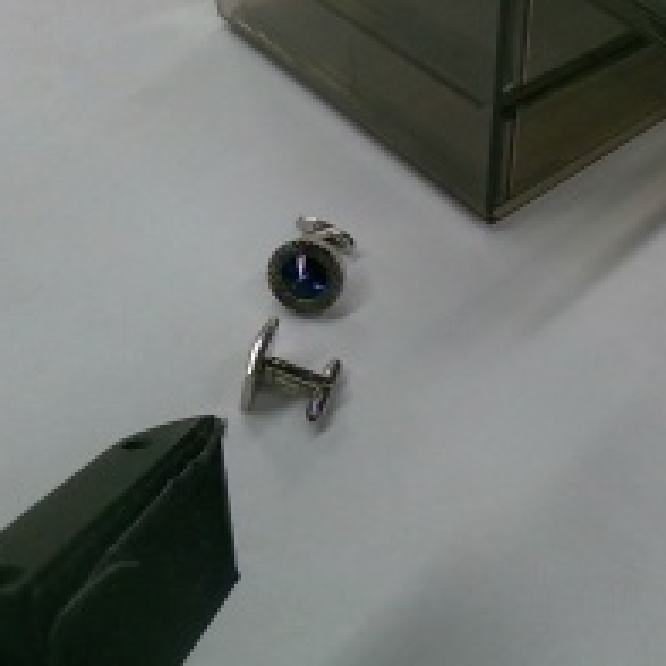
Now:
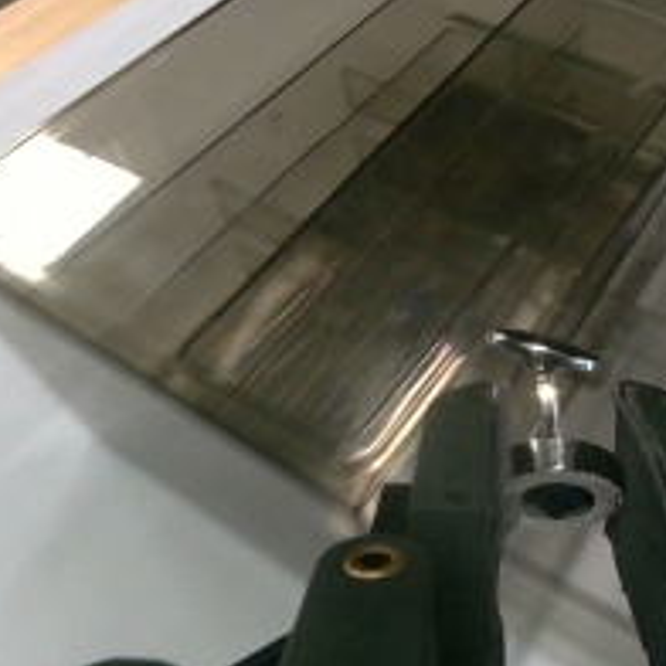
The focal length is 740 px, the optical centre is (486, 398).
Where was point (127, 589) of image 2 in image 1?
[231, 130]
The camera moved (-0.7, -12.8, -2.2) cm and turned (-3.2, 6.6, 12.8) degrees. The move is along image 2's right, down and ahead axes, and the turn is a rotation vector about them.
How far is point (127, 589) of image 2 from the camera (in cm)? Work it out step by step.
Match in image 1: (231, 130)
Lens distortion: small
Without the rotation = (231, 130) rotated by (3.2, -6.6, -12.8) degrees = (62, 145)
Shift in y = 145 - 589 = -444 px
Pixels from centre = 145 - 398 = -253 px
Depth = (focal length * move down - pixels from centre * move ahead) / shift = (740 * (-12.8) - (-253) * (-2.2)) / (-444) = (-9472 - 556.6) / (-444) = -10028.6 / (-444) = 22.6 cm
